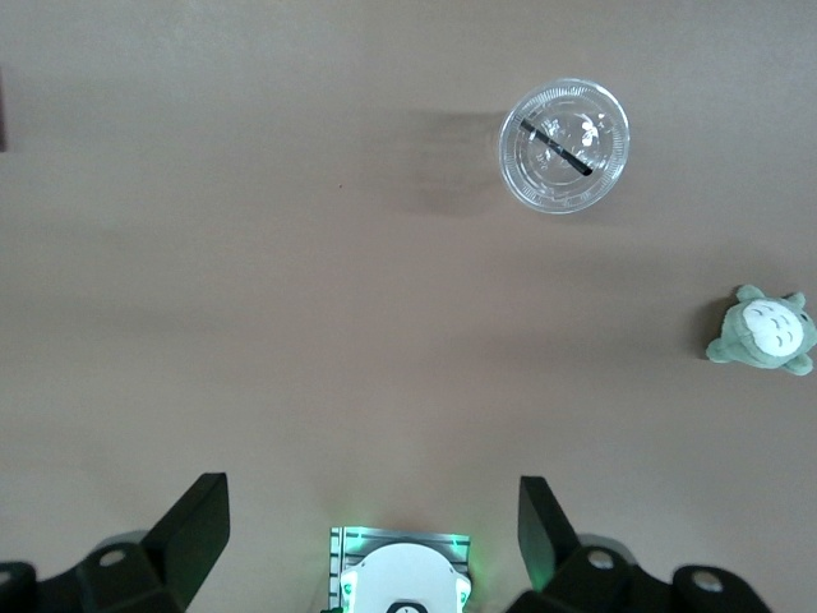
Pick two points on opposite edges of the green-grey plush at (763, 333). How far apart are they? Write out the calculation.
Physical size ≈ 7.5 cm
Edges: (758, 367), (769, 298)
Size in pixels = √((769 − 758)² + (367 − 298)²) = 70 px
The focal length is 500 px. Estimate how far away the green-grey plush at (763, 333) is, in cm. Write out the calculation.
Distance = focal length × physical size ÷ size in pixels = 500 × 7.5 ÷ 70 = 53.6 cm
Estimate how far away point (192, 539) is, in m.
0.124
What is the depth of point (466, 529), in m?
0.685
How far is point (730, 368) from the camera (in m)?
0.592
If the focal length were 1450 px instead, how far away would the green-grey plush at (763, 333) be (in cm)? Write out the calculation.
Distance = focal length × physical size ÷ size in pixels = 1450 × 7.5 ÷ 70 = 155.4 cm
